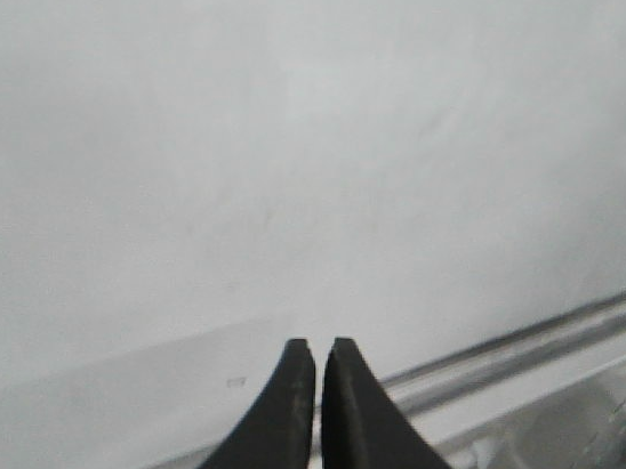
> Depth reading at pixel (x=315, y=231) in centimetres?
13.2 centimeters
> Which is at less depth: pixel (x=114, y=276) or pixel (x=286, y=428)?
pixel (x=286, y=428)
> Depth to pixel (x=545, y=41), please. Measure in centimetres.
12.4 centimeters
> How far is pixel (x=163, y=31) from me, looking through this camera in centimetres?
8.7 centimeters
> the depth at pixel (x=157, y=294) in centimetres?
12.4 centimeters
